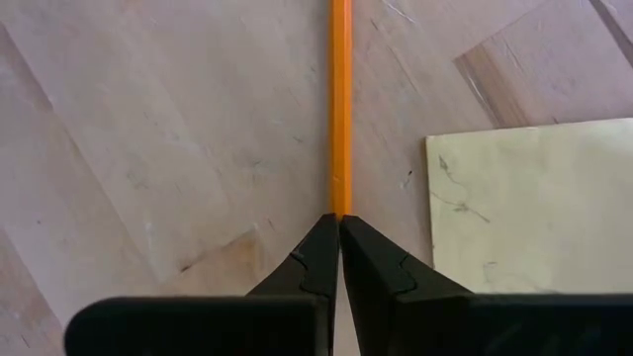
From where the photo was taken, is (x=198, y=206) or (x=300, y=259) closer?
(x=300, y=259)

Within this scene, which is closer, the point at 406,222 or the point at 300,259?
the point at 300,259

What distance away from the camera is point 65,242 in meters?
0.125

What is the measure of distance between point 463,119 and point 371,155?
3.2 cm

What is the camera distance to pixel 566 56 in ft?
0.333

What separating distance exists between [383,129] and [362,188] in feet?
0.070

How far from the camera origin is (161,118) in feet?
0.387

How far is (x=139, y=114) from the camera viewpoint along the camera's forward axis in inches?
4.68

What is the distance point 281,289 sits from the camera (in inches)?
2.35

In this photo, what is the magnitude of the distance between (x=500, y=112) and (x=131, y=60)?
5.18 inches

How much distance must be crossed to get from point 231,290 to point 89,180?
0.069m

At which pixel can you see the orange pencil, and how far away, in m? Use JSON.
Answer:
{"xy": [341, 110], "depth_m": 0.108}

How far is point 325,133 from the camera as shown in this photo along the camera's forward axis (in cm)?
11.1

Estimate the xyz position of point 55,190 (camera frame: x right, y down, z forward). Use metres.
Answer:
(-0.101, 0.005, 0.124)

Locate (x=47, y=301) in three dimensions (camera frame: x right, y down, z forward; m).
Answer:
(-0.107, 0.049, 0.127)

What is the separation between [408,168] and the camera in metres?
0.109

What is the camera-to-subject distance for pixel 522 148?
10.4 cm
